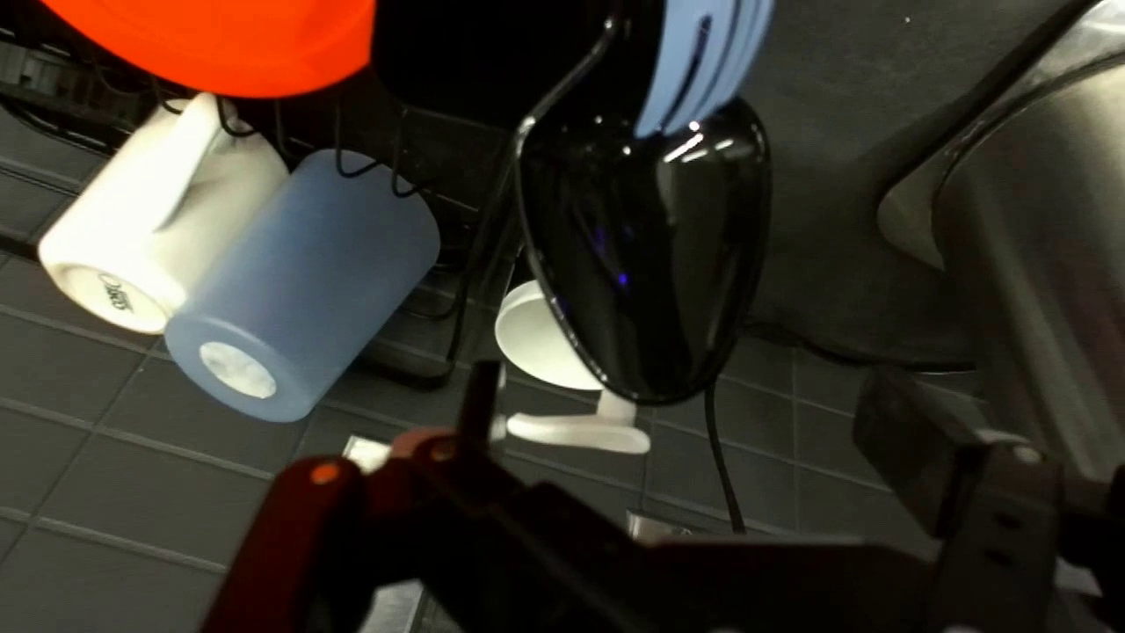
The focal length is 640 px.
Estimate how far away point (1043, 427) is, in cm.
23.9
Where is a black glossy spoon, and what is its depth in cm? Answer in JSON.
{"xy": [650, 265], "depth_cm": 12.9}
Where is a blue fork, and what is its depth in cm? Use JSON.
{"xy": [703, 61], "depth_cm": 11.6}
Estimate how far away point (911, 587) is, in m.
0.08
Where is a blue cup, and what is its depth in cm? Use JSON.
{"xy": [308, 281], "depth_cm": 29.2}
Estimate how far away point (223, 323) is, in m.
0.26
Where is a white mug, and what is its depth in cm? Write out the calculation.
Pixel: (133, 246)
Edge pixels: (83, 307), (238, 117)
Apparent size = sqrt((238 - 83)^2 + (307 - 117)^2) = 245 px
True size ≈ 11.6 cm
Distance = focal length * true size / apparent size = 640 * 11.6 / 245 = 30.3 cm
